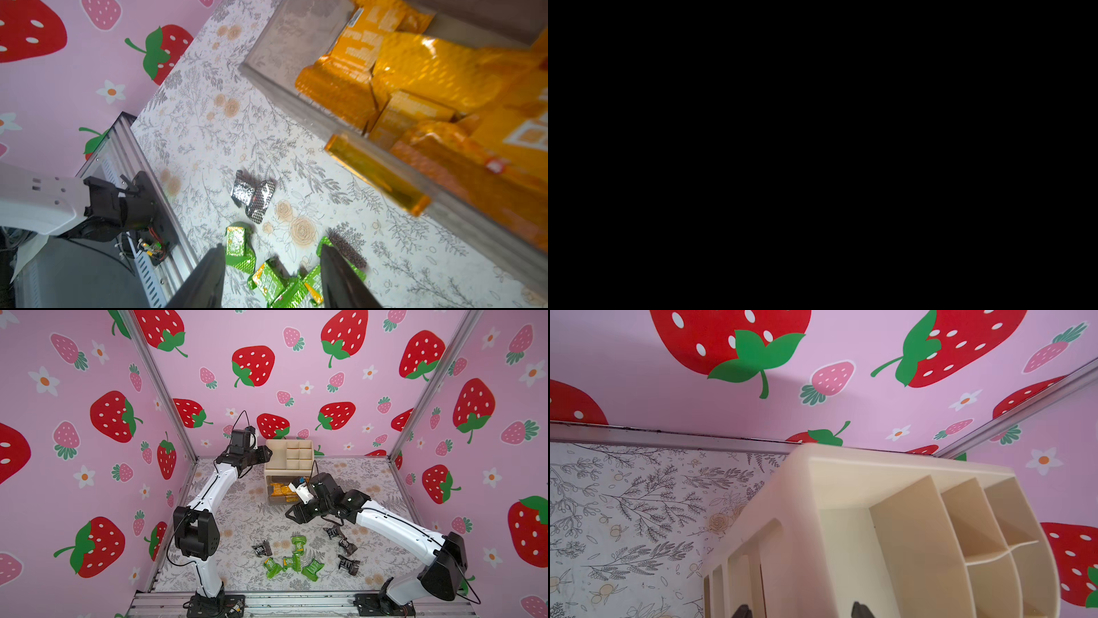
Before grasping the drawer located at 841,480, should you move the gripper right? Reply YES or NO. YES.
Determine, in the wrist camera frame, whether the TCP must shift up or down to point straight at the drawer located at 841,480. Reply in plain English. Head up to aim at the drawer located at 841,480.
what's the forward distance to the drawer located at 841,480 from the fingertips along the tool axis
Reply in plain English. 43 mm from the fingertips.
